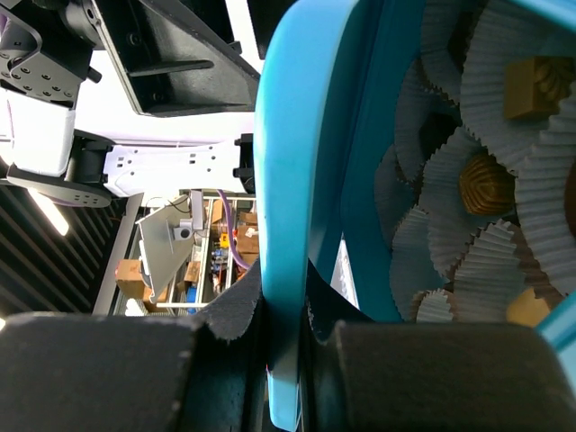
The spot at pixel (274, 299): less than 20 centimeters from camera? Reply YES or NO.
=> YES.
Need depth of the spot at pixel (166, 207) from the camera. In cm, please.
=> 95.2 centimeters.
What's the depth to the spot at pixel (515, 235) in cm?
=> 13.4 centimeters.
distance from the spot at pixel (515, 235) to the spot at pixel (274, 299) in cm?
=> 10.0 centimeters.
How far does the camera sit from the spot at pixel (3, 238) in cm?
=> 296.9 centimeters.
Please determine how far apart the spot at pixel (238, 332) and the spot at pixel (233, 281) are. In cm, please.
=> 407.1 centimeters.
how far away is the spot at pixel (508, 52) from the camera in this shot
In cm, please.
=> 15.3 centimeters.
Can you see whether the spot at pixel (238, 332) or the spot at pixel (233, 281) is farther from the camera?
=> The spot at pixel (233, 281).
